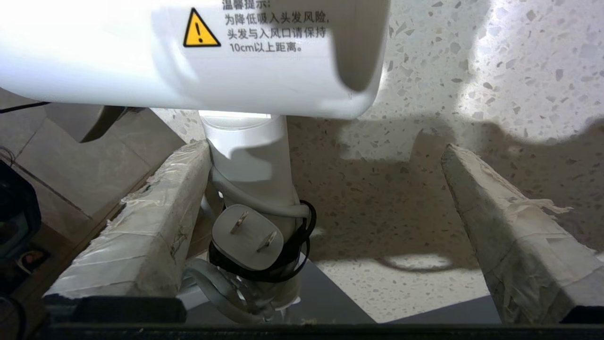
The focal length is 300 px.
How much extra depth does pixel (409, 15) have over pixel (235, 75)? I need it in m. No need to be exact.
Approximately 0.05 meters

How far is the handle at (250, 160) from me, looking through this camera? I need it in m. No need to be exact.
Approximately 0.12 meters

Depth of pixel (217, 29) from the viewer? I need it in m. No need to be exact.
Approximately 0.07 meters

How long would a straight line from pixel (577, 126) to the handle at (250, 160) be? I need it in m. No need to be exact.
Approximately 0.15 meters

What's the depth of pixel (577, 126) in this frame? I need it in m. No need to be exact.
Approximately 0.14 meters

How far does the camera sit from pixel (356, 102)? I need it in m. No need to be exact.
Approximately 0.08 meters

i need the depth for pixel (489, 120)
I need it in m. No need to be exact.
Approximately 0.14 meters

